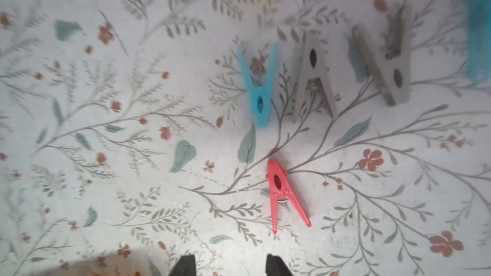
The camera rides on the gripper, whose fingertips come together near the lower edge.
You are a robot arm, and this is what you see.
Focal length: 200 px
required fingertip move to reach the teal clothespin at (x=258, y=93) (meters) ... right 0.020; up 0.062; forward 0.086
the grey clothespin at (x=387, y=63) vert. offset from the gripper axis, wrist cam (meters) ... up 0.081
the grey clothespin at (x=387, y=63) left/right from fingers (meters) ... right 0.098
